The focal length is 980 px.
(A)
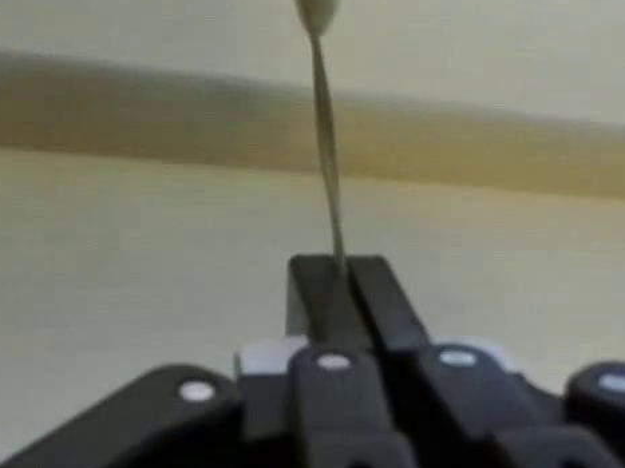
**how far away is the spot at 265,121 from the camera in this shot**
Looks like 23.8 centimetres.

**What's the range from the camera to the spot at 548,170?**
Close to 27.6 centimetres.

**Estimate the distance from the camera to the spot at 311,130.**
The spot at 311,130 sits about 24.3 centimetres away.

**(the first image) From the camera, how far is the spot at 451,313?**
Close to 25.0 centimetres.

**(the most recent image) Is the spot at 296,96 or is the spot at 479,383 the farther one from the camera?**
The spot at 296,96.

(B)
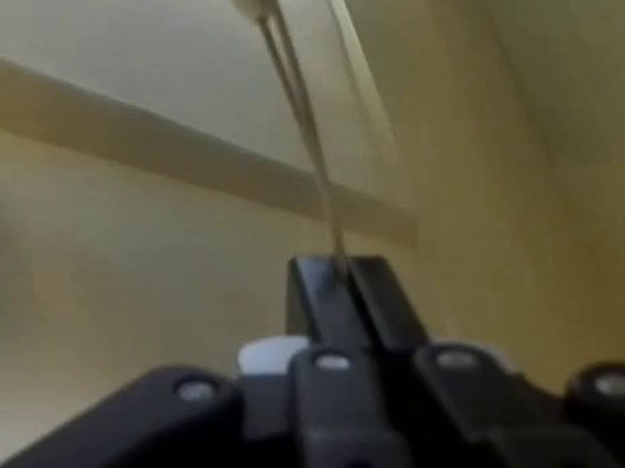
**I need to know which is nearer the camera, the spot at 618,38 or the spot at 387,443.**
The spot at 387,443 is closer.

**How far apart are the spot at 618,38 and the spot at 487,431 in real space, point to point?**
It's about 77.0 centimetres.

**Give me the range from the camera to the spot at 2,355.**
27.8 centimetres from the camera.

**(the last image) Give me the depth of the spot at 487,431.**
Its depth is about 11.1 centimetres.

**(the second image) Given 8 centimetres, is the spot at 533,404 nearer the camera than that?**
No

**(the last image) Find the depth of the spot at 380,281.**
Somewhere near 16.0 centimetres.

